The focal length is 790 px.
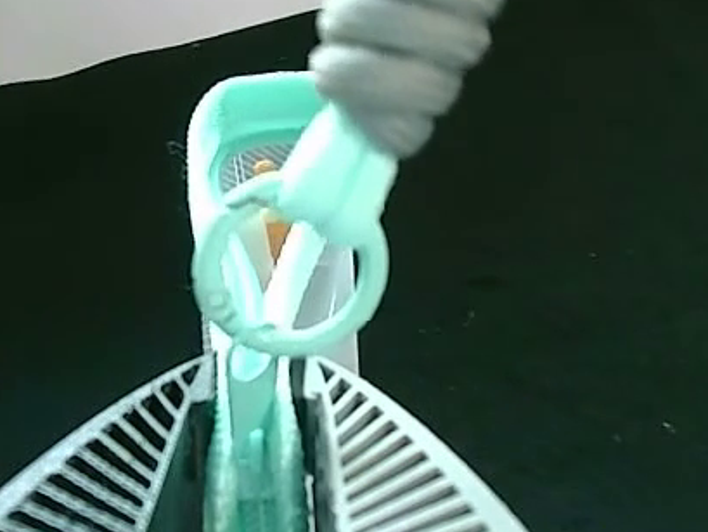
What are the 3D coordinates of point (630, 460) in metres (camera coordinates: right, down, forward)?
(0.112, 0.079, 0.335)

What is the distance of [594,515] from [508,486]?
0.034m

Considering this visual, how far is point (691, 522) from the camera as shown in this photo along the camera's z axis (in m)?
0.324

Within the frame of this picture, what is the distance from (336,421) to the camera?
0.114m

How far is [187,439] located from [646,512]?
0.259m

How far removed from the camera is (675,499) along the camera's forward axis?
32.8 cm

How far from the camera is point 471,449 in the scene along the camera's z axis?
33.4 cm

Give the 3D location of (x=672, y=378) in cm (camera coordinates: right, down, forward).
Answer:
(13.5, 4.8, 35.1)

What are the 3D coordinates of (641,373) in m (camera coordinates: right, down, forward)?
(0.122, 0.046, 0.351)

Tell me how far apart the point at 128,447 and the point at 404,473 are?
3.8 cm

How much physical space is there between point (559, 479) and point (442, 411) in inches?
2.07

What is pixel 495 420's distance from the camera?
340 millimetres

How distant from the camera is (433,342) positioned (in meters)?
0.355

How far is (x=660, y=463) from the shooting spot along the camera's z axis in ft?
1.097

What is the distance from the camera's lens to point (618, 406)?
345 mm

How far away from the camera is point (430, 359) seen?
35.1 cm
